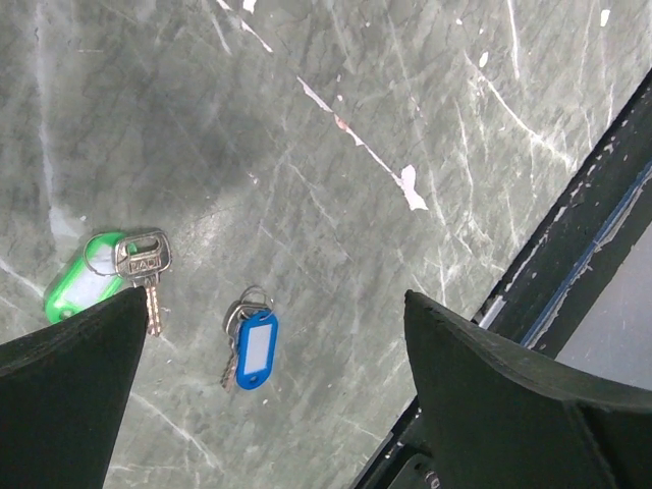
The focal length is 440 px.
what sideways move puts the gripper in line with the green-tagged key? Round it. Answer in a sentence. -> Measured sideways from the fingers, the position of the green-tagged key is 8 cm to the left.
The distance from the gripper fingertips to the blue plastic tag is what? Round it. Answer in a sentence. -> Measured at the fingertips, my distance to the blue plastic tag is 9 cm.
